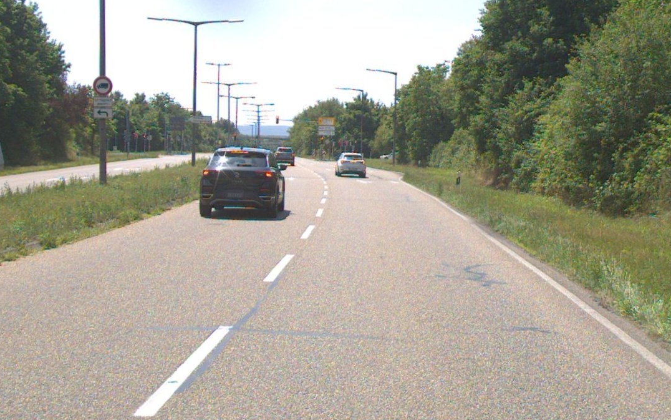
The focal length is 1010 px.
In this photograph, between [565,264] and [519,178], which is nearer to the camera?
[565,264]

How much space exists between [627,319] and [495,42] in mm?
44269

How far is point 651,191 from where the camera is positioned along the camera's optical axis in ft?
86.3

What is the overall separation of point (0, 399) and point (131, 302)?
13.5ft

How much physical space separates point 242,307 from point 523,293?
3.43 metres

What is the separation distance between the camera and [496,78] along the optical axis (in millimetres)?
49925

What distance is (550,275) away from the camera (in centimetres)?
1345

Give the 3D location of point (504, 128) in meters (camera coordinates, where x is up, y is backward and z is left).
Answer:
(3.58, -45.96, -7.79)

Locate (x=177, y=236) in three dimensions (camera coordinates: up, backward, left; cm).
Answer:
(-45, -1824, 281)

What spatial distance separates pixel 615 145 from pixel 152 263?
17915 millimetres

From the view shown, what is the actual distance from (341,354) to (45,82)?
69.2 m

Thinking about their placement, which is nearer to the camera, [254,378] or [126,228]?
[254,378]

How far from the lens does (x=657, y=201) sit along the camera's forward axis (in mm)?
25650

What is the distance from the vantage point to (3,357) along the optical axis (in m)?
7.87

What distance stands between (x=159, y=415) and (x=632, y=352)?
4.01 metres

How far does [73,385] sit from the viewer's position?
6799 mm

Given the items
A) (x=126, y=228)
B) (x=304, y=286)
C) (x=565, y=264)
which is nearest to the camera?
(x=304, y=286)

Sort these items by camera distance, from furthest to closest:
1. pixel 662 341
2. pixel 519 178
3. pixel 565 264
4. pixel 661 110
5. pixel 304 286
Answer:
pixel 519 178
pixel 661 110
pixel 565 264
pixel 304 286
pixel 662 341

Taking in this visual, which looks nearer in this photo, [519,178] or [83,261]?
[83,261]

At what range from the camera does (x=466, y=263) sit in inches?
589

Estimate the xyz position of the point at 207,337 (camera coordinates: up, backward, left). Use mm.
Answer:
(-1020, -8657, 1075)

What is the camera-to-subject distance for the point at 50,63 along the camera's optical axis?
72.1 meters

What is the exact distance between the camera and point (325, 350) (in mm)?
8103
